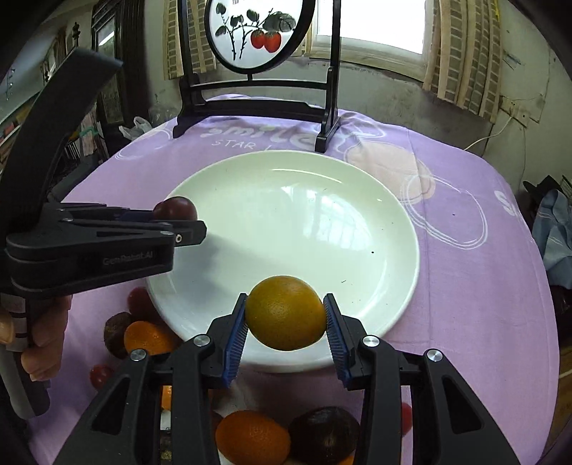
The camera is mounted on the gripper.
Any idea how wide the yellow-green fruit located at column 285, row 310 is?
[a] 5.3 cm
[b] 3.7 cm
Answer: [b] 3.7 cm
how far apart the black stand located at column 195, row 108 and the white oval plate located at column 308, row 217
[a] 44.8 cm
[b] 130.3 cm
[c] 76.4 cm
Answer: [a] 44.8 cm
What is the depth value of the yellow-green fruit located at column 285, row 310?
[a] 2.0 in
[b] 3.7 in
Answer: [b] 3.7 in
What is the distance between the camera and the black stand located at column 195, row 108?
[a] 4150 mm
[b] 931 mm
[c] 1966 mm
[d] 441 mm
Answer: [d] 441 mm
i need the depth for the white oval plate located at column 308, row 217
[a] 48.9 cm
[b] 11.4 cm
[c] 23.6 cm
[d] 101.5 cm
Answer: [c] 23.6 cm
